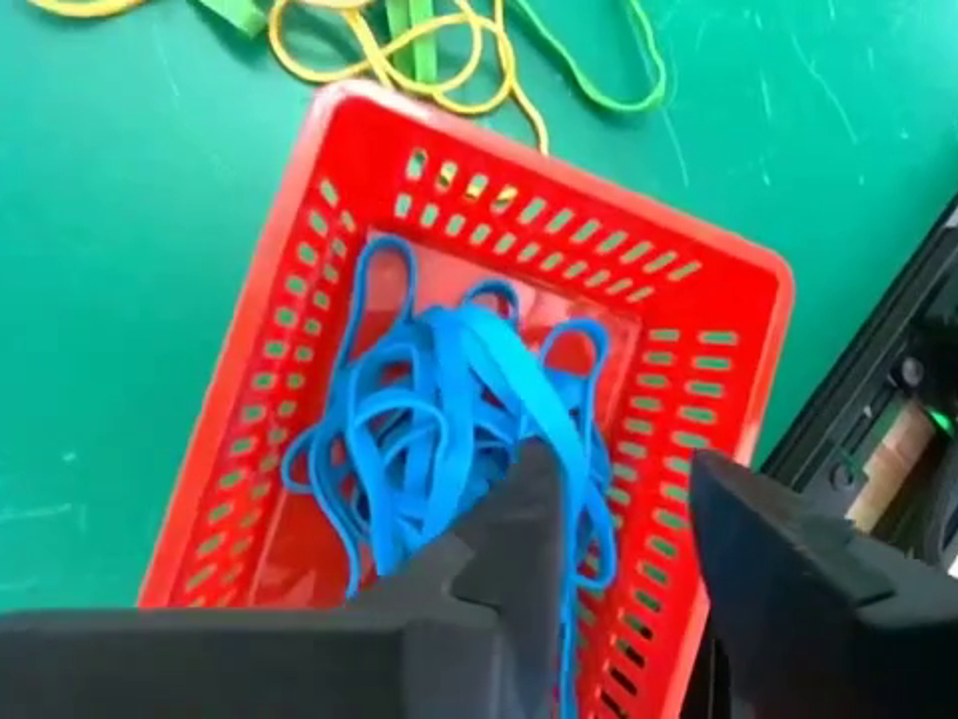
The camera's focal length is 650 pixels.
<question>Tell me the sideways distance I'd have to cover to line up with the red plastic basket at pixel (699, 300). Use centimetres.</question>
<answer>It's 2.1 cm right.</answer>
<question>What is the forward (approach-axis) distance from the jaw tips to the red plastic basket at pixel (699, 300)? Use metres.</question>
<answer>0.067 m from the fingertips.</answer>
